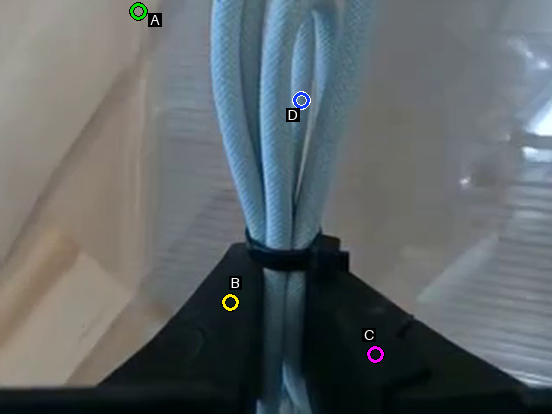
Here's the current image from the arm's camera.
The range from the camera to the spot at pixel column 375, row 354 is 0.068 metres.
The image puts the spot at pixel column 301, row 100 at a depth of 0.094 metres.
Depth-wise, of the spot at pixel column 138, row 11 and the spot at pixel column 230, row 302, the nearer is the spot at pixel column 230, row 302.
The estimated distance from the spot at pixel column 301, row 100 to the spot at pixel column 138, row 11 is 0.128 metres.
